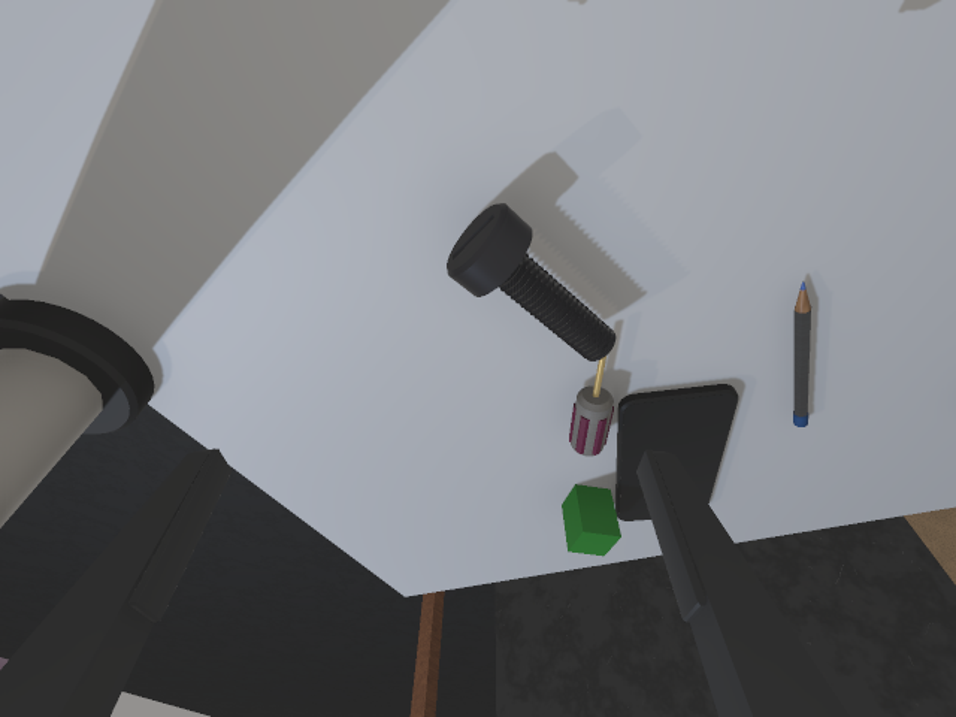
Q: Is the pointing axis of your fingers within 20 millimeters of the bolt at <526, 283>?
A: No
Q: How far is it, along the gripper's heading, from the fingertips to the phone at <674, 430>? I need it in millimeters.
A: Approximately 117 millimeters
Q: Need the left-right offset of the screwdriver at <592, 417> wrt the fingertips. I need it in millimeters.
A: 77 millimeters to the right
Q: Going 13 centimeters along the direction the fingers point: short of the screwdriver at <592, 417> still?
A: No
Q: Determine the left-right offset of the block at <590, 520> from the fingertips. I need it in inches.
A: 3.6 inches to the right
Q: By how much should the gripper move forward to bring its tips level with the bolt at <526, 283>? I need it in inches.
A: Approximately 4.0 inches
